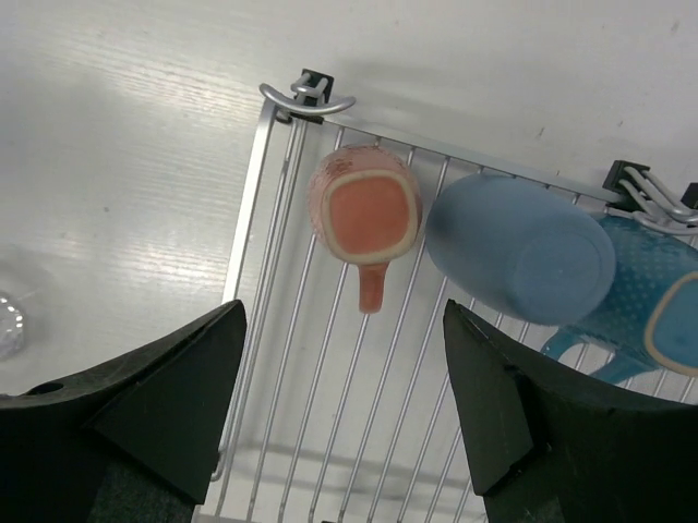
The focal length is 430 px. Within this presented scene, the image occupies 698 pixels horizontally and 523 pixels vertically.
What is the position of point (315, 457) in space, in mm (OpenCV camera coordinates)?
(-37, 176, 378)

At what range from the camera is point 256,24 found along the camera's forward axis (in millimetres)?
296

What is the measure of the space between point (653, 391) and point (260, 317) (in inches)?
13.62

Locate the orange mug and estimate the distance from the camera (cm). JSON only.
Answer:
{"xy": [364, 205], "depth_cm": 19.3}

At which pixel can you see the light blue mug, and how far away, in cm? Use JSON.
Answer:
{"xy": [518, 248], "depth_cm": 18.8}

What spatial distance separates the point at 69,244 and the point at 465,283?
29.4 cm

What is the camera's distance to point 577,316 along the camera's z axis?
7.68 inches

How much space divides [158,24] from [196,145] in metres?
0.084

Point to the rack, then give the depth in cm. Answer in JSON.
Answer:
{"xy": [328, 414], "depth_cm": 36.9}

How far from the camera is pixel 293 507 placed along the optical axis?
38.9 cm

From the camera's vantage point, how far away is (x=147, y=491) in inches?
3.27

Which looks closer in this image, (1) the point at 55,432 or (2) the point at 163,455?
(1) the point at 55,432

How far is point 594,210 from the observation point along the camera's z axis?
0.301 m

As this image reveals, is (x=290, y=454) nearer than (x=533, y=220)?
No

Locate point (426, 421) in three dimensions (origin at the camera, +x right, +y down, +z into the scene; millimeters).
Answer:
(61, 142, 375)

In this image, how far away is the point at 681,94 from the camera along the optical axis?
1.060ft

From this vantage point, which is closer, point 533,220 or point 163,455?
point 163,455

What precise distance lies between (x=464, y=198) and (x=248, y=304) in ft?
0.626

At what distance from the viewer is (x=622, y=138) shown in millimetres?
328

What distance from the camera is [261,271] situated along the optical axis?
0.336 m
